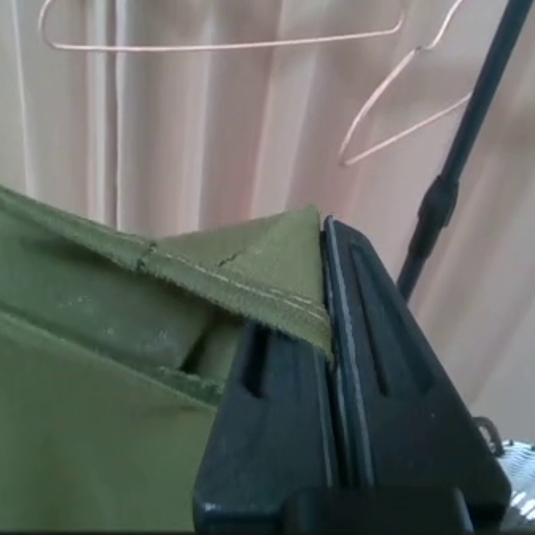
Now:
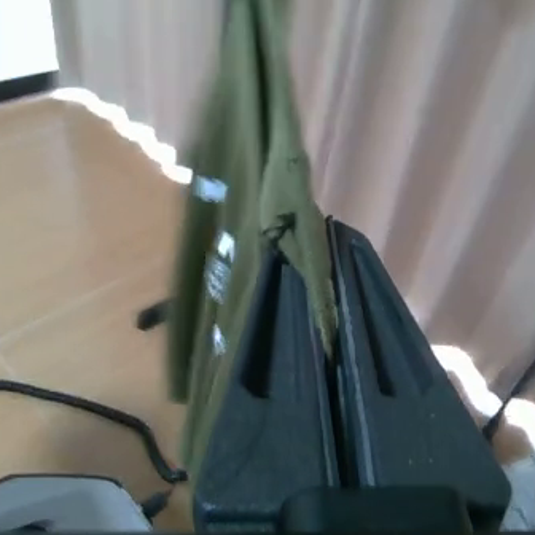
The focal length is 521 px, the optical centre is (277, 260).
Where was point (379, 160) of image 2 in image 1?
[168, 219]
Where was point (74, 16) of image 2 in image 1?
out of view
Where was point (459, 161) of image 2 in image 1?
[246, 212]
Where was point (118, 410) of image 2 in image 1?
out of view
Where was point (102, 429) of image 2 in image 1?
out of view
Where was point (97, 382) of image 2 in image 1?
out of view
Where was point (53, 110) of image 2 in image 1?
out of view
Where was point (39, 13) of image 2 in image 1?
out of view
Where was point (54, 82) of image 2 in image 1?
out of view
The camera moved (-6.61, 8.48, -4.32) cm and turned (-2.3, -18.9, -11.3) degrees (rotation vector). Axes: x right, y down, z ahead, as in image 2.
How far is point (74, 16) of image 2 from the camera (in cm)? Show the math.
In image 1: out of view, so can't triangulate
Depth by eye ≈ 161.0 cm
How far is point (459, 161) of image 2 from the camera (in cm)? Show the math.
In image 1: (246, 212)
Lens distortion: small
With the camera's turn undone = (246, 212) rotated by (2.3, 18.9, 11.3) degrees = (433, 201)
Disparity in y = 201 - 161 = 40 px
Pixels from centre = 201 - 260 = -59 px
Depth = (focal length * move down - pixels from centre * move ahead) / disparity = (521 * 8.48 - (-59) * (-4.32)) / 40 = (4418.08 - 254.88) / 40 = 4163.2 / 40 = 104.1 cm
